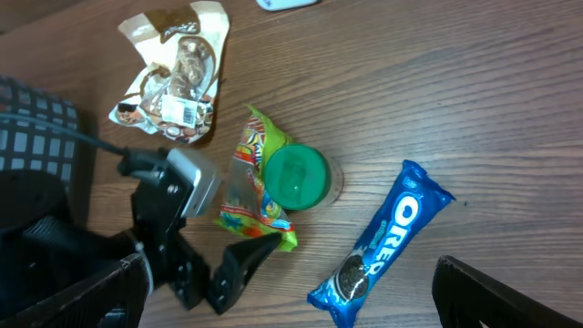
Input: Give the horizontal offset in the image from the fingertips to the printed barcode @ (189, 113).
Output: Left: 14.5 cm.
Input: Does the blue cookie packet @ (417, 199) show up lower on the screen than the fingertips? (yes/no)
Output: No.
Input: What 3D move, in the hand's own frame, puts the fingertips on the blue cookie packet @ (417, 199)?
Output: Right: 12.6 cm / down: 8.2 cm / forward: 17.8 cm.
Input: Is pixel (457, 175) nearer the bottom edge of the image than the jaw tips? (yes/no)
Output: No.
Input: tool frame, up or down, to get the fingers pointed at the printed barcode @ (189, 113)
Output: Down.
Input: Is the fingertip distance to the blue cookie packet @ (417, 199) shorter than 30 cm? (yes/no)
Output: Yes.
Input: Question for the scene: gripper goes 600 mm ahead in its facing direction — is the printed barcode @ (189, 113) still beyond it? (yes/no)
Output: No.
